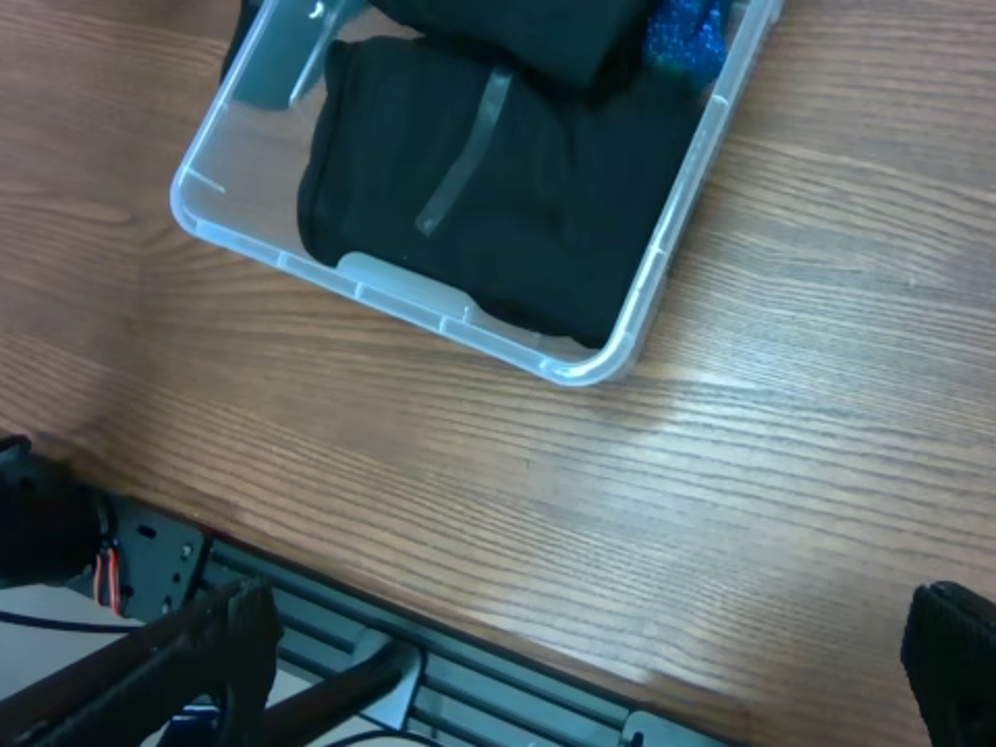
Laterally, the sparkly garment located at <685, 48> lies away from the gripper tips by 5 cm right.
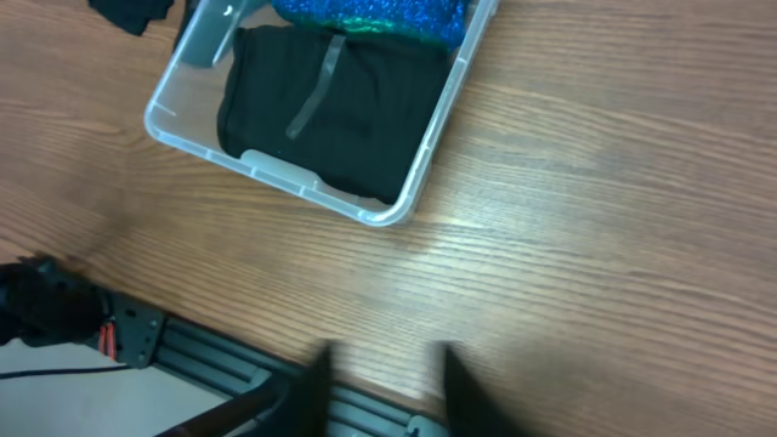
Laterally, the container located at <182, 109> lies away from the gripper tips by 21 cm left.
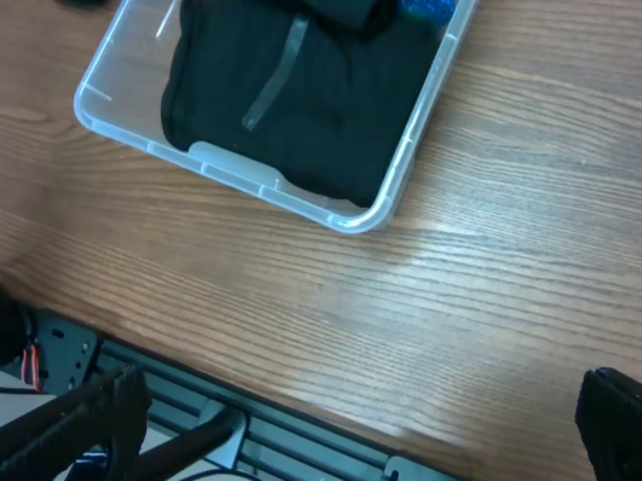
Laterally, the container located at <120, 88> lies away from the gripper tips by 21 cm left.
